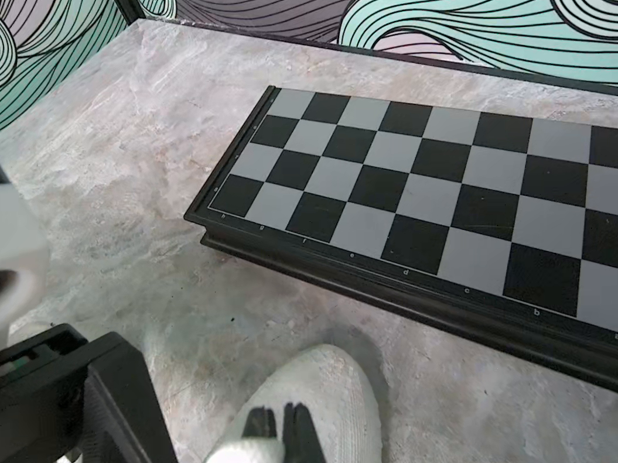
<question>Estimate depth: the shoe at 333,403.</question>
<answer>About 0.247 m from the camera.</answer>
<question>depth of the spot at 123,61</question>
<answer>Roughly 0.593 m from the viewpoint.</answer>
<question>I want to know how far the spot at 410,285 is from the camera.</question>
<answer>0.252 m.</answer>
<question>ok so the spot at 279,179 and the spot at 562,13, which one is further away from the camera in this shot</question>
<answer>My answer is the spot at 562,13.</answer>
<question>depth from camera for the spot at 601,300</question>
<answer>It's roughly 0.232 m from the lens.</answer>
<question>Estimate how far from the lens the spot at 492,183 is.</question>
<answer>Roughly 0.281 m from the viewpoint.</answer>
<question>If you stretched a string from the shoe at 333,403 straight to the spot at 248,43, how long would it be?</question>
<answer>Straight line: 0.461 m.</answer>
